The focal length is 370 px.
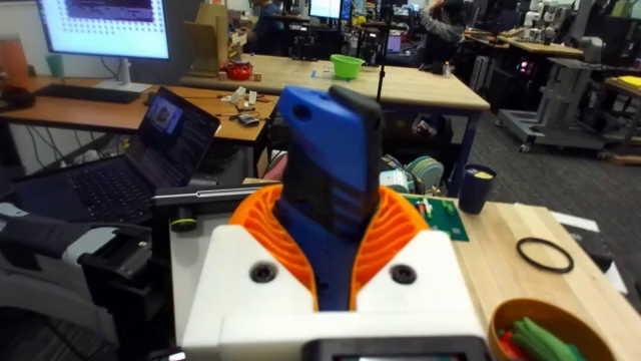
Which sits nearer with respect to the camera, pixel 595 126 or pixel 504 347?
pixel 504 347

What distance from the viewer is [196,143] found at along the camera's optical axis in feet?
2.77

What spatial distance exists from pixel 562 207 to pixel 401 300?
2.95 metres

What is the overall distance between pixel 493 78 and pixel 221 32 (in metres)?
3.47

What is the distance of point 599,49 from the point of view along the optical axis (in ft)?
10.64

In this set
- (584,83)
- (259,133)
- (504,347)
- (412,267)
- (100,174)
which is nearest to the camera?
(412,267)

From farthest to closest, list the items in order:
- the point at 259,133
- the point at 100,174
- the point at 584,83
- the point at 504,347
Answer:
the point at 584,83, the point at 259,133, the point at 100,174, the point at 504,347

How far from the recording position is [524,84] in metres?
4.06

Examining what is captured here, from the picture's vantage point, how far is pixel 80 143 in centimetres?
239.4

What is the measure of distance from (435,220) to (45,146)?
7.767 feet

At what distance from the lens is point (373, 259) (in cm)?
10.1

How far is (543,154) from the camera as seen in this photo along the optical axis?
333.6 cm

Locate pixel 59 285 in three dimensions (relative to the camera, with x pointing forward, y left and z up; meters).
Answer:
(0.388, 0.282, -0.117)

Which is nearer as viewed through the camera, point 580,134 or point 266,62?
point 266,62

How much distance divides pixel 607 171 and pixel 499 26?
2246 mm

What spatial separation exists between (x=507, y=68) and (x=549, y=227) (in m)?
3.95

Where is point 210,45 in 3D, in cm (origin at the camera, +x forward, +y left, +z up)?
(189.2, 58.9, 67.0)

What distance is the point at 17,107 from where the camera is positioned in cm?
140.3

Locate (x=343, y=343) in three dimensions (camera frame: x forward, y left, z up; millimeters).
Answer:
(77, -4, -35)

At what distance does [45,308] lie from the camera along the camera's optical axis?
0.42 m

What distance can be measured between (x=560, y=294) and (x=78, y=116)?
1586 mm

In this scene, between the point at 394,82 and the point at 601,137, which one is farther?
the point at 601,137

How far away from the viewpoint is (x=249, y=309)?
84 mm
